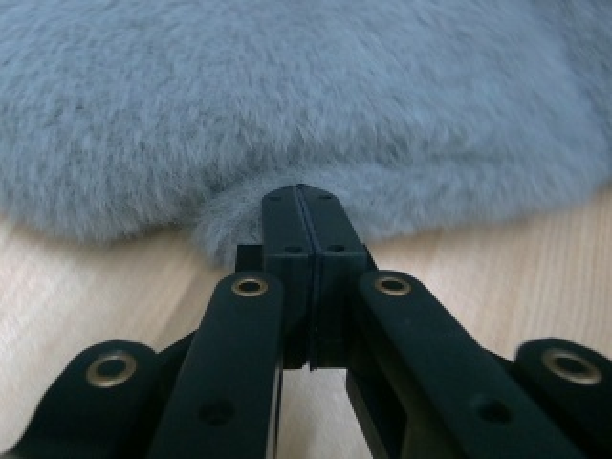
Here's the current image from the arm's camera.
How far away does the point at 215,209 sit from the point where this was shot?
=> Roughly 9.8 cm.
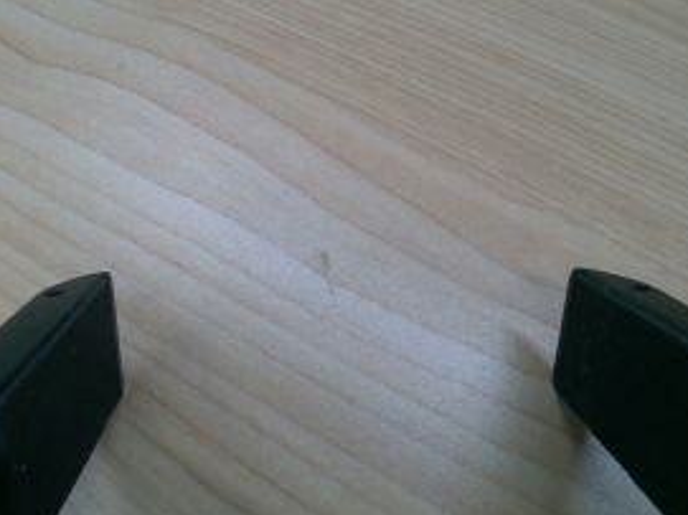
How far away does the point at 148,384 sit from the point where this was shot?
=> Roughly 9.8 cm.
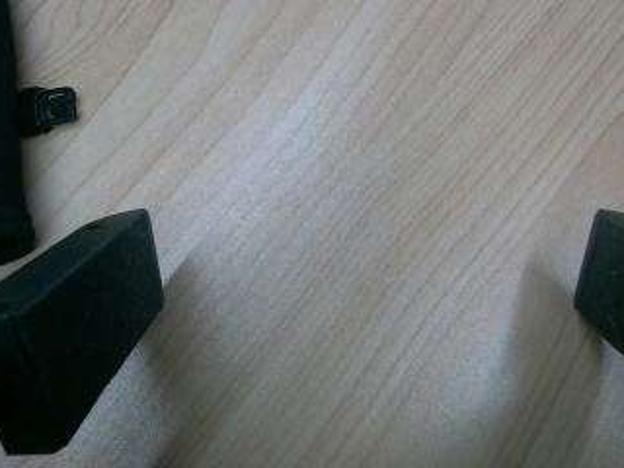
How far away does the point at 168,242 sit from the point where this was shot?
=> Roughly 10.3 cm.
